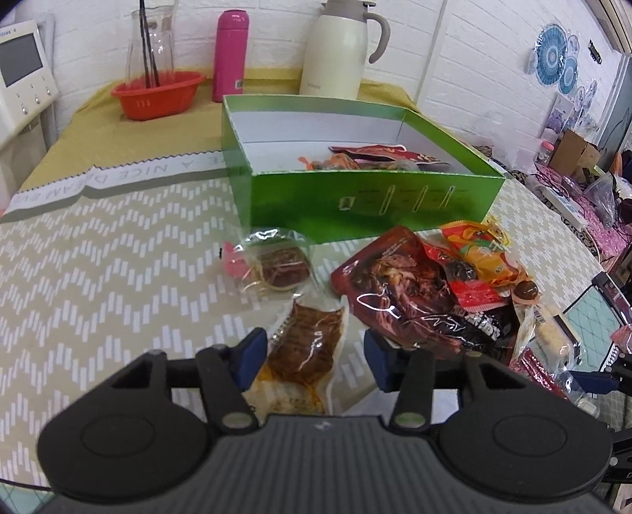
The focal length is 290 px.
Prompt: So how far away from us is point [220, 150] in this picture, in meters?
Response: 0.334 m

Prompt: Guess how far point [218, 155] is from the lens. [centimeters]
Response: 32.2 cm

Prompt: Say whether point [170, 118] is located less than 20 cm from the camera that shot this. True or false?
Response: False

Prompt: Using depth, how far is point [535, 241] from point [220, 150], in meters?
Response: 0.443 m

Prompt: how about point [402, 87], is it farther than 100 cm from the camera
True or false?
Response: False

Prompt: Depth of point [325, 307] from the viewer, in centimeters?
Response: 19.7 cm

